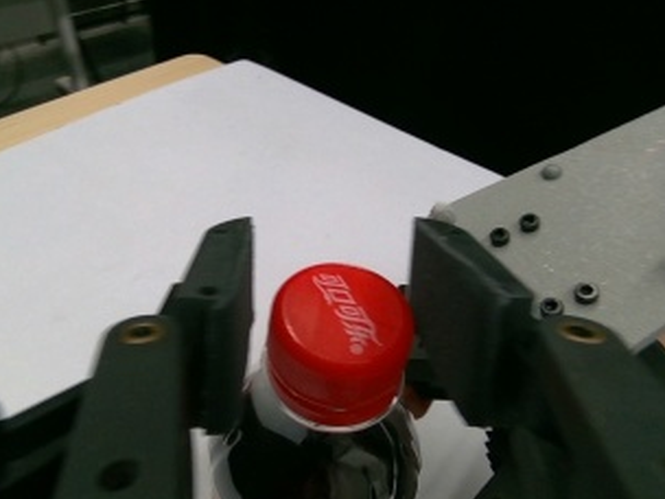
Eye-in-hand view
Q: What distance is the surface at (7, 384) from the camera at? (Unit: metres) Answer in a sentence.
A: Looking through the camera, the surface at (7, 384) is about 0.280 m away.
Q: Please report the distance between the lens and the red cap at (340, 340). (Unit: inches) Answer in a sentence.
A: The camera sees the red cap at (340, 340) at a depth of 3.5 in.
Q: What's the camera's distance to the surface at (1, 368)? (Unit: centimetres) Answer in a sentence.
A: Relative to the camera, the surface at (1, 368) sits at a depth of 28.6 cm.
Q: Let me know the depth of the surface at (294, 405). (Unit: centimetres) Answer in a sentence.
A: Measured from the camera, the surface at (294, 405) is 9.3 cm away.
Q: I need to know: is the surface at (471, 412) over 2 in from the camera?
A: Yes
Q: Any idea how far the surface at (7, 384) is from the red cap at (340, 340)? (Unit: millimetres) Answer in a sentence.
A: The red cap at (340, 340) lies at a distance from the surface at (7, 384) of about 286 mm.
